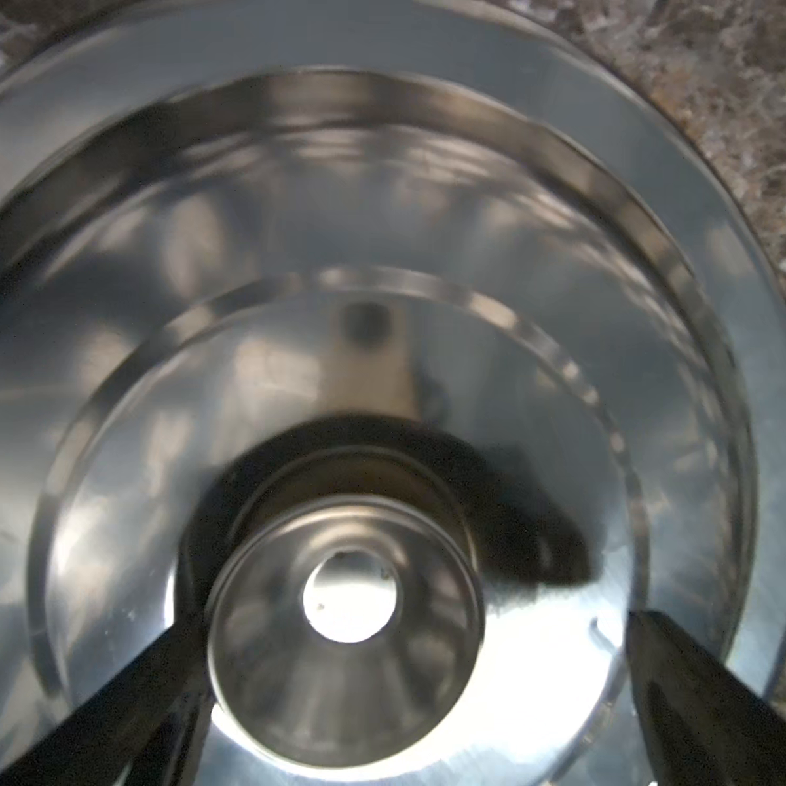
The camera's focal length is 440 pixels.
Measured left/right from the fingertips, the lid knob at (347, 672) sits 17 millimetres left.
